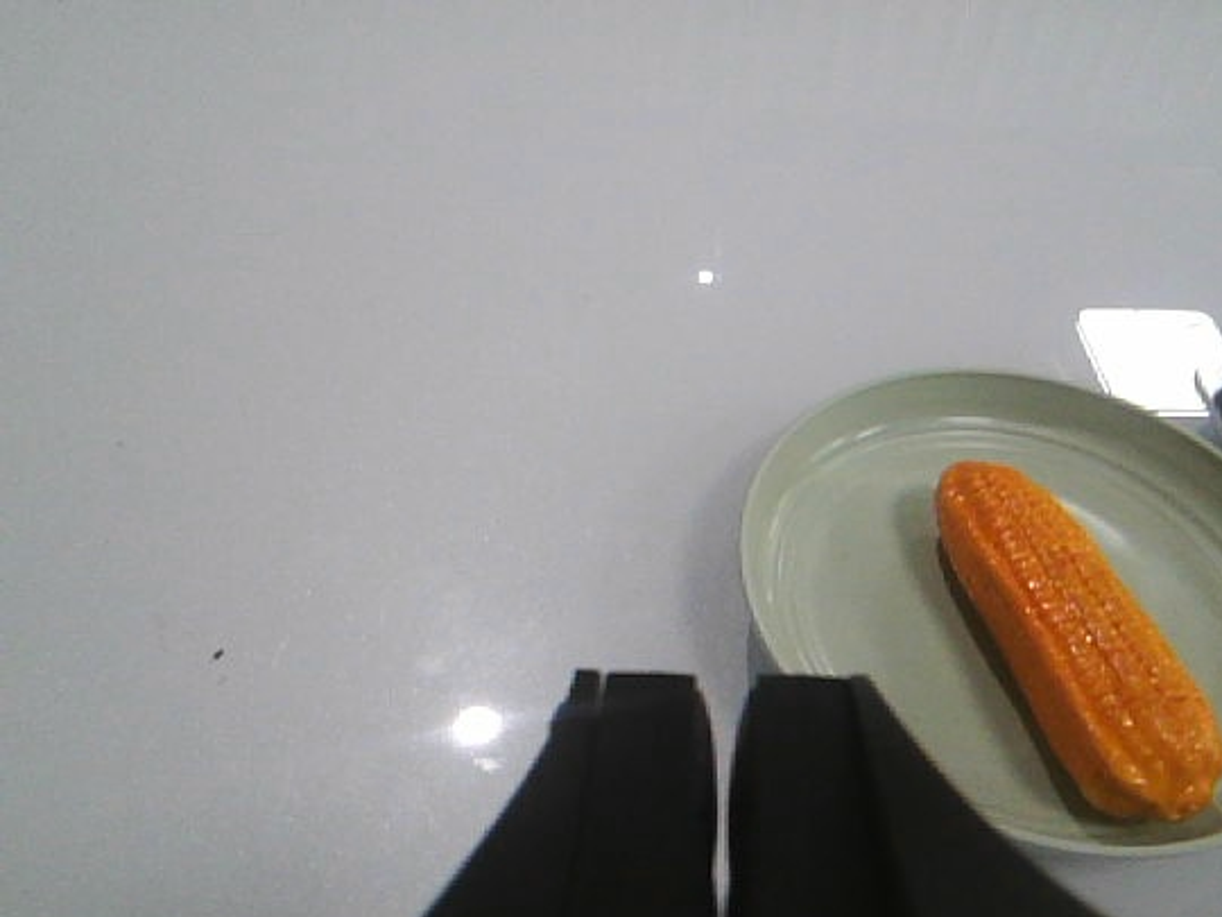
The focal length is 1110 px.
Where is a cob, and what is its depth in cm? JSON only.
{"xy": [1123, 714], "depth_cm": 31.2}
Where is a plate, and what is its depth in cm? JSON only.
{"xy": [847, 587], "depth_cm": 37.4}
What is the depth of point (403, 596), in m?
0.367
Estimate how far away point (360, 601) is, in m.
0.365
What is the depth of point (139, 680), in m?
0.338
